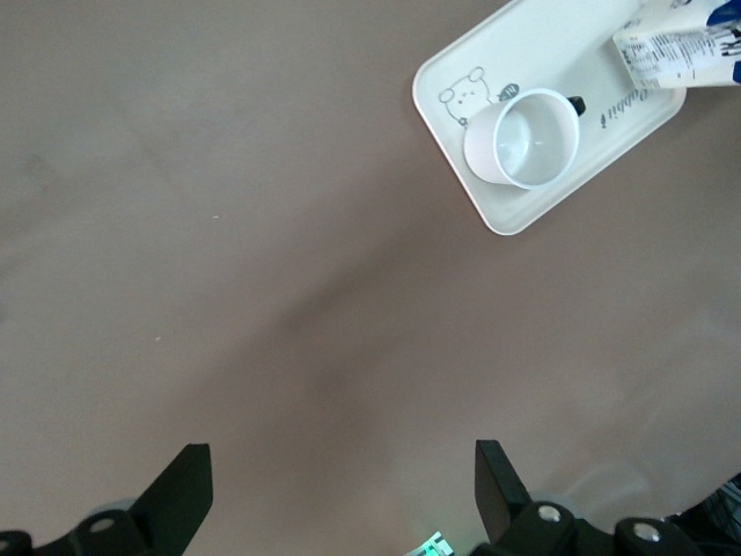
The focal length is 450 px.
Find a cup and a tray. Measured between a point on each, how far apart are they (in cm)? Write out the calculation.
Cup: pixel (521, 141), depth ≈ 52.6 cm
Tray: pixel (538, 43), depth ≈ 50.6 cm
Gap in the image plane ≈ 10.7 cm
Depth gap = 52.6 - 50.6 = 2.0 cm
Total distance = √(gap in the image plane² + depth gap²) = √(10.7² + 2.0²) = 10.9 cm
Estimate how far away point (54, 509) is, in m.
0.498
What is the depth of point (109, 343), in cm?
47.3
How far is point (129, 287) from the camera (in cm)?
46.5
